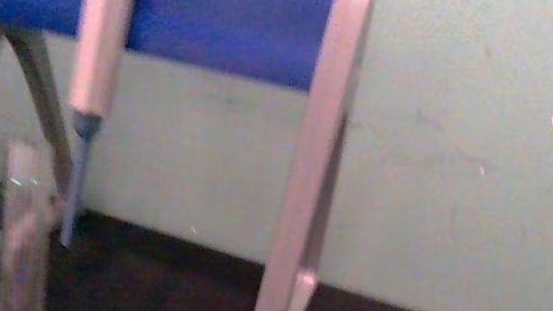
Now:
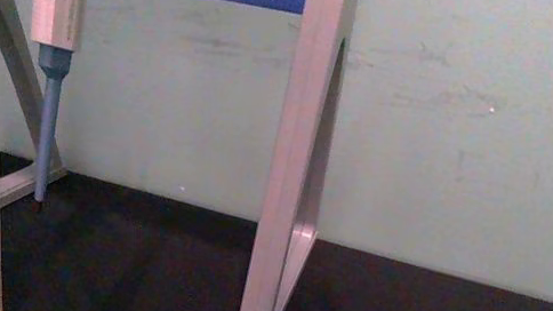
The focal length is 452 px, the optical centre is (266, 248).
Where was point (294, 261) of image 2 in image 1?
[296, 304]
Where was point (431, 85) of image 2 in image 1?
[426, 146]
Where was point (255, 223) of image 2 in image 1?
[261, 266]
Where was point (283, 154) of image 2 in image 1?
[288, 214]
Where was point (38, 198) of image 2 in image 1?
[64, 243]
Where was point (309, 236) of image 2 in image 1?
[310, 281]
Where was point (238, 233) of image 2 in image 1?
[245, 275]
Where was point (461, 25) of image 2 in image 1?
[453, 95]
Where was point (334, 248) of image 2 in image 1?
[334, 293]
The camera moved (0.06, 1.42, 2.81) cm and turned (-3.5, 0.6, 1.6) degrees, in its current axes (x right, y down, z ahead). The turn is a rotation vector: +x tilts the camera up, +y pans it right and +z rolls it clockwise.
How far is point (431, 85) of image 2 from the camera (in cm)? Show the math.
In image 1: (426, 146)
Lens distortion: small
Corrected for the turn = (426, 146) rotated by (3.5, -0.6, -1.6) degrees = (420, 113)
Shift in y = 113 − 85 = 28 px
Pixels from centre = 113 − 248 = -135 px
Depth = (focal length × move down − pixels from centre × move ahead) / shift = (452 × 1.42 − (-135) × 2.81) / 28 = (641.84 − (-379.35)) / 28 = 1021.19 / 28 = 36.5 cm
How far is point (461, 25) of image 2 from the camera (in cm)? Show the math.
In image 1: (453, 95)
Lens distortion: small
Corrected for the turn = (453, 95) rotated by (3.5, -0.6, -1.6) degrees = (447, 59)
Shift in y = 59 − 25 = 34 px
Pixels from centre = 59 − 248 = -189 px
Depth = (focal length × move down − pixels from centre × move ahead) / shift = (452 × 1.42 − (-189) × 2.81) / 34 = (641.84 − (-531.09)) / 34 = 1172.93 / 34 = 34.5 cm
